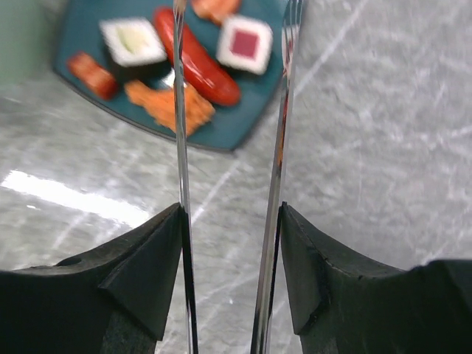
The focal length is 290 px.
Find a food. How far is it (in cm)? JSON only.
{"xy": [245, 43], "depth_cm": 23.7}
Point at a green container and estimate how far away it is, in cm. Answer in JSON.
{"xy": [23, 21], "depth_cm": 22.5}
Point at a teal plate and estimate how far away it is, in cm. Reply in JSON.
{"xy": [231, 125], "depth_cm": 25.7}
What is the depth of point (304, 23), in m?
0.279
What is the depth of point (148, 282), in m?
0.097
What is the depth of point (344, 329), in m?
0.062
